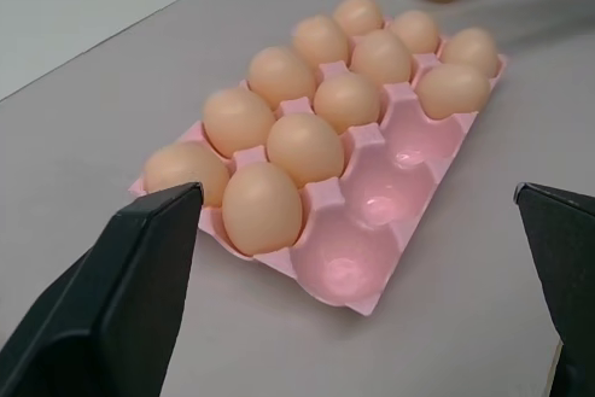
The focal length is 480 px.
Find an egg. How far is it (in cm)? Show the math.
Location: (262, 202)
Endpoints: (253, 163), (269, 252)
Size in the image = sqrt((269 - 253)**2 + (252 - 163)**2) = 90 px
Physical size ~ 4.2 cm
Depth = focal length * physical size / size in the image = 480 * 4.2 / 90 = 22.4 cm
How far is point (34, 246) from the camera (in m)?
0.243
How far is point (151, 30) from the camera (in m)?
0.391
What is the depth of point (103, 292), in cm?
6.2
